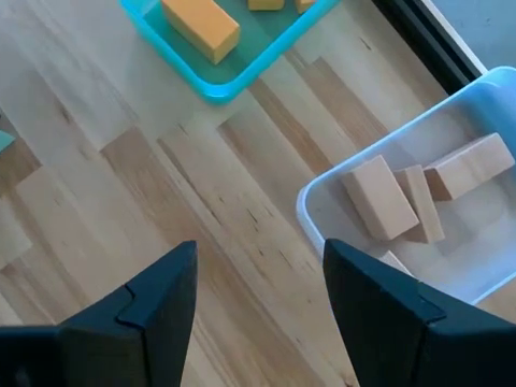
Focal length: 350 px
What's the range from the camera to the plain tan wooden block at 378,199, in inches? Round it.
The estimated depth of the plain tan wooden block at 378,199 from the camera is 11 in.

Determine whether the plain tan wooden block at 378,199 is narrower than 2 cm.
nope

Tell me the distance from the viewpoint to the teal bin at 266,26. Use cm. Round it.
The range from the camera to the teal bin at 266,26 is 31 cm.

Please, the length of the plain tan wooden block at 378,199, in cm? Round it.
At full length, the plain tan wooden block at 378,199 measures close to 6 cm.

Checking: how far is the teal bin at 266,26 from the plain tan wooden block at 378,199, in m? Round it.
The actual distance between the teal bin at 266,26 and the plain tan wooden block at 378,199 is close to 0.18 m.

